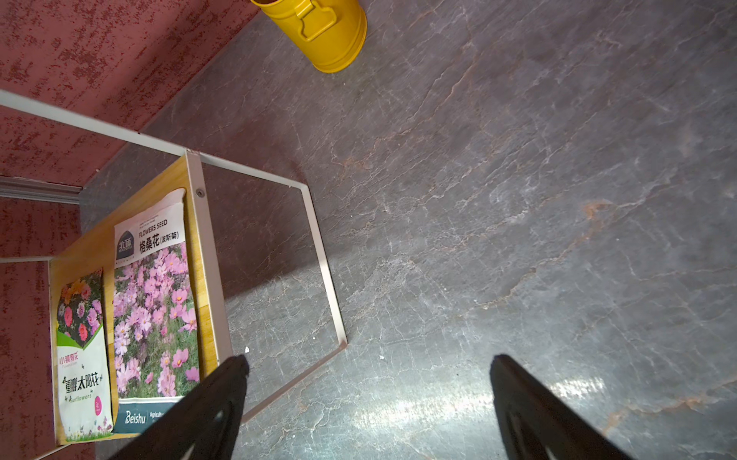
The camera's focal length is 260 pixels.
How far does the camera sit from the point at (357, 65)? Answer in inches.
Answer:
Somewhere near 13.4 inches.
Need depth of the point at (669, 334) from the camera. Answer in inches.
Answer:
Somewhere near 8.0 inches.
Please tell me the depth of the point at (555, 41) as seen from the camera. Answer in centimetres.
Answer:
The camera is 24.8 centimetres from the point at (555, 41).
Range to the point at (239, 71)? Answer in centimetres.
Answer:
44.1 centimetres from the camera.
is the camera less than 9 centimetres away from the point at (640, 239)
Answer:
no
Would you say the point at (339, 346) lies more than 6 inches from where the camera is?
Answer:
yes
